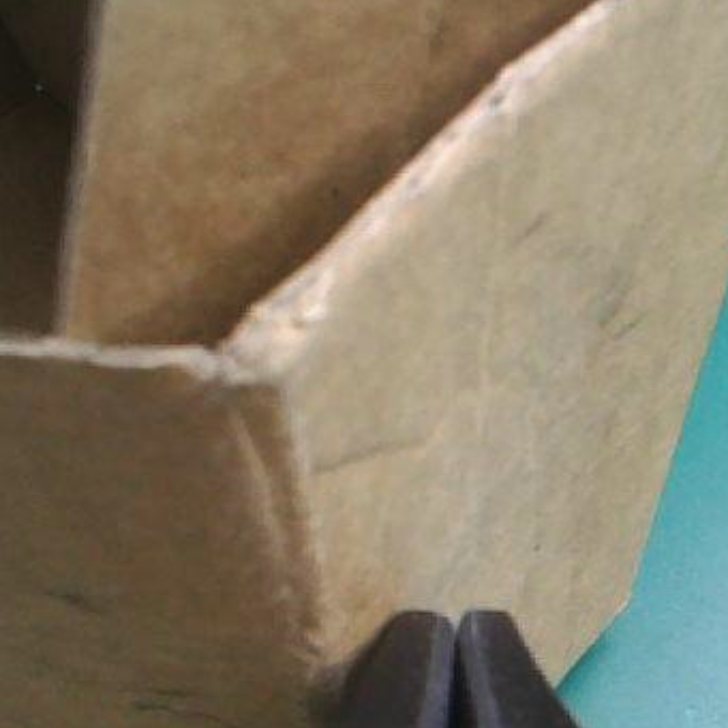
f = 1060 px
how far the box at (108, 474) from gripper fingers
52 millimetres
